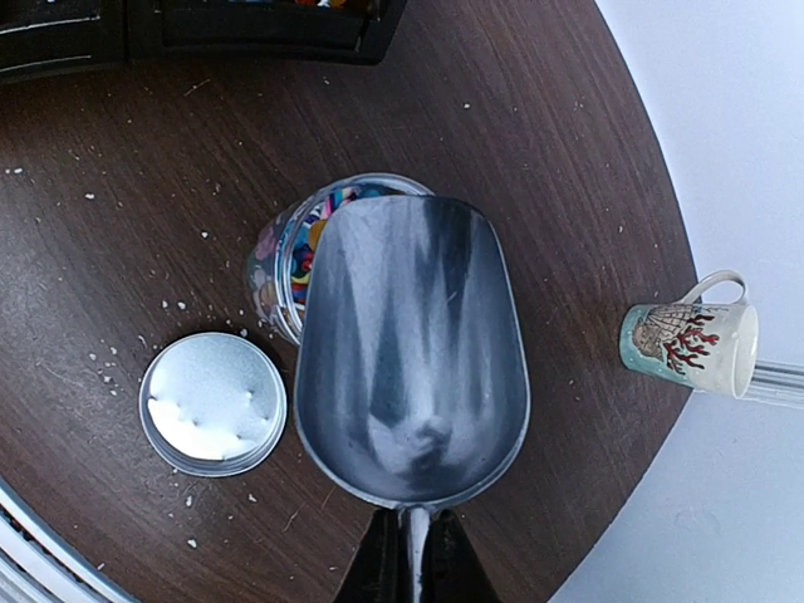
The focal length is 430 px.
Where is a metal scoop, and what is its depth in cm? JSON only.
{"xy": [412, 339], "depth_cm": 10.6}
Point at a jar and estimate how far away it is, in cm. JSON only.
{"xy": [274, 266], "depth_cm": 17.5}
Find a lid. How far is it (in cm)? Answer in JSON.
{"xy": [211, 402], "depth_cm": 22.5}
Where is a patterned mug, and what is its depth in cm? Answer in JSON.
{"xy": [691, 348], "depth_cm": 34.1}
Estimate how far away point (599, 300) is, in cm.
40.1
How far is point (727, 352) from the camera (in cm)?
30.6
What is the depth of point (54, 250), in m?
0.176
